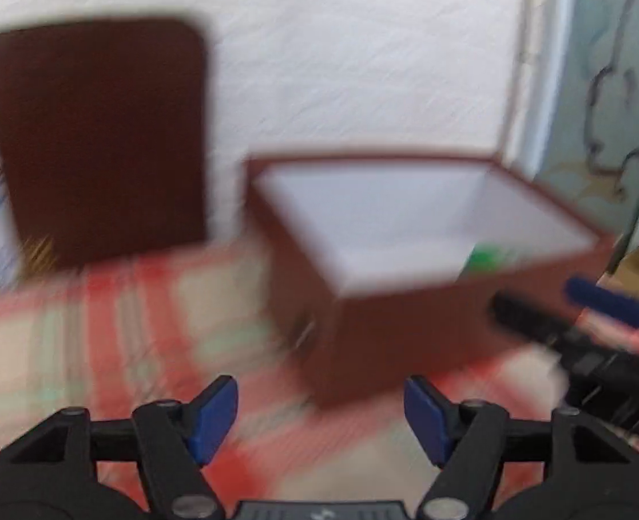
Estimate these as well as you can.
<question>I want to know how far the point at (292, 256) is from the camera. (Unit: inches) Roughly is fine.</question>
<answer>approximately 10 inches</answer>
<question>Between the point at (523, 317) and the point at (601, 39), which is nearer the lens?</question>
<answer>the point at (523, 317)</answer>
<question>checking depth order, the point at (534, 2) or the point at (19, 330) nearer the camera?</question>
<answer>the point at (19, 330)</answer>
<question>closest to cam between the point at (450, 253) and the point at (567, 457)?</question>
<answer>the point at (567, 457)</answer>
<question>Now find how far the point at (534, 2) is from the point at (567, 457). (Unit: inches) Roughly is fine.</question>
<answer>approximately 28 inches</answer>
